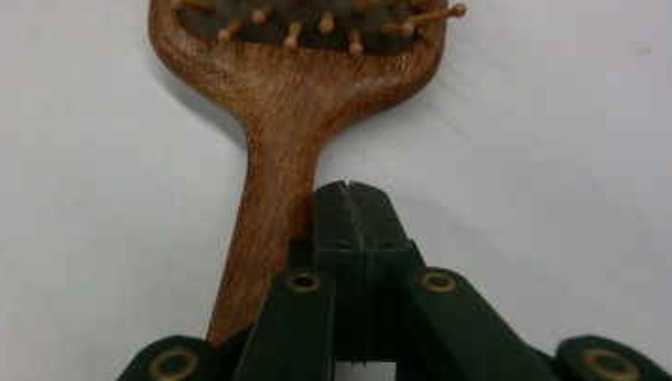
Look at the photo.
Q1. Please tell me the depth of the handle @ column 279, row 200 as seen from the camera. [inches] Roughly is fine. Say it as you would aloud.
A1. four inches

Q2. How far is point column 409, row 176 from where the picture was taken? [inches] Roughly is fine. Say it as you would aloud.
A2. five inches

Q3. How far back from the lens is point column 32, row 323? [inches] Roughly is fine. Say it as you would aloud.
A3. four inches

